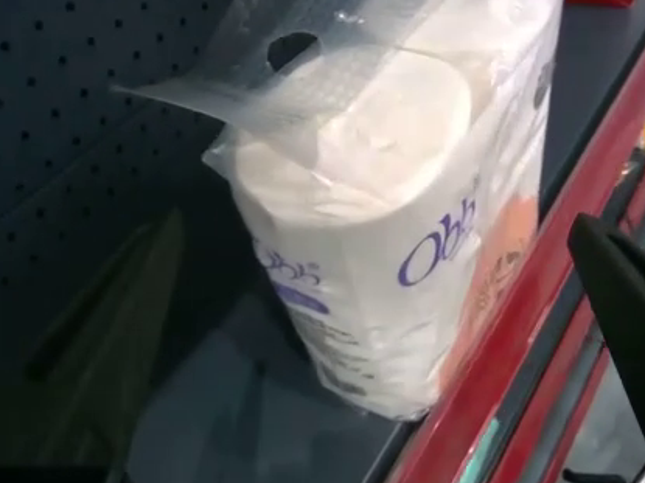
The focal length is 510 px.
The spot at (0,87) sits 348 mm from the camera.
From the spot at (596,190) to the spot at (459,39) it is 235 mm.
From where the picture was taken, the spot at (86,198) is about 402 mm away.
